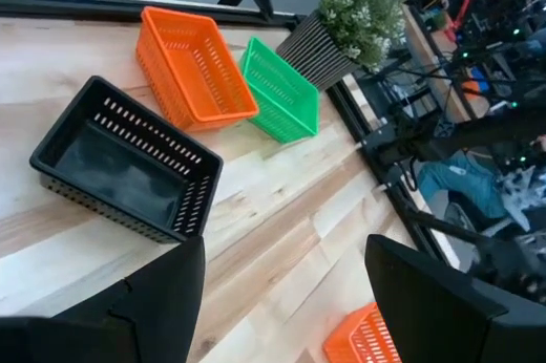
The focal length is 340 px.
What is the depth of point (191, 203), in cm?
37.6
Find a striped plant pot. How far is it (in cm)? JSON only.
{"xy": [310, 51], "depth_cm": 63.5}
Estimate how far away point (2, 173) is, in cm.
29.2
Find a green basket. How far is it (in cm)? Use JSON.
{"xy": [285, 93], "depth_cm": 61.2}
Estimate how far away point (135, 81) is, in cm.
42.7
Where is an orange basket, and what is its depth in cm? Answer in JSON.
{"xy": [189, 64], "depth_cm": 48.9}
